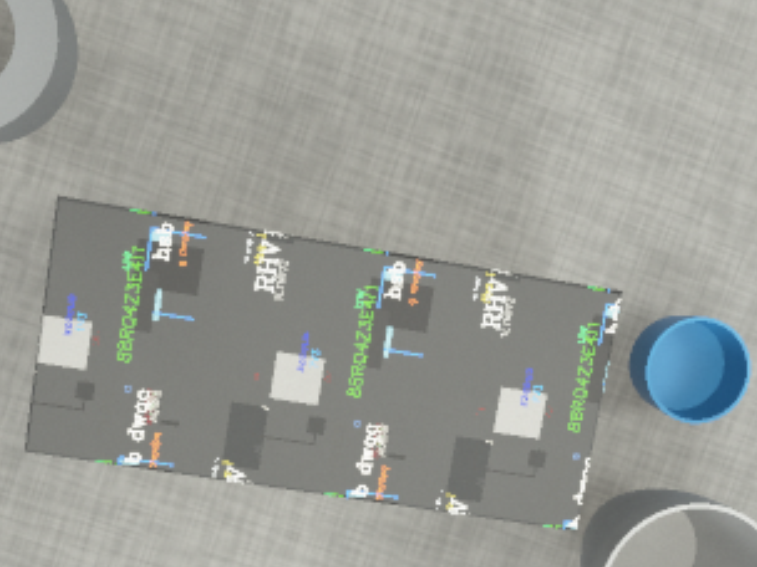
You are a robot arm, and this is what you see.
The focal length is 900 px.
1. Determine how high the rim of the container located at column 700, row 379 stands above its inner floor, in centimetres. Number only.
1.4
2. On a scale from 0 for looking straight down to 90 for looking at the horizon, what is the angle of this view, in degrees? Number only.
3
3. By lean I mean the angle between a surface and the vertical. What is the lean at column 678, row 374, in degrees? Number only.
90
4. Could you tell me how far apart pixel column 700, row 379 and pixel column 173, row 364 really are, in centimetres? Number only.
16.2
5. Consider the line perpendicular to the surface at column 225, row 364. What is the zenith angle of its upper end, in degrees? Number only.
0
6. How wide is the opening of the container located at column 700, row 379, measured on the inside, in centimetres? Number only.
2.9
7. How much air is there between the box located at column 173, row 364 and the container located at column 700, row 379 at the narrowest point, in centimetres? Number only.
2.8
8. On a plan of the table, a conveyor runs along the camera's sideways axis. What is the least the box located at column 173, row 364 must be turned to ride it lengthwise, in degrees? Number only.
9
